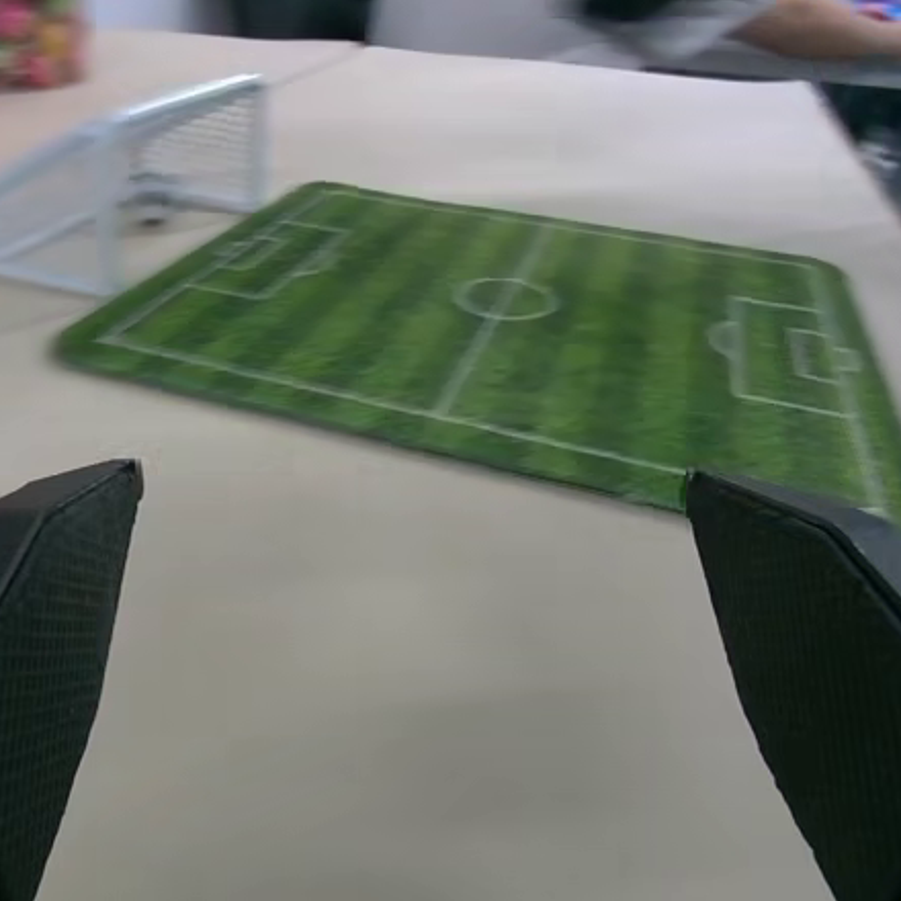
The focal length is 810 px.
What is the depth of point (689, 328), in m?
0.258
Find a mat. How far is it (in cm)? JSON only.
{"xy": [523, 330], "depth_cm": 25.3}
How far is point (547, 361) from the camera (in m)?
0.236
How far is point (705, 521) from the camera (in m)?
0.096
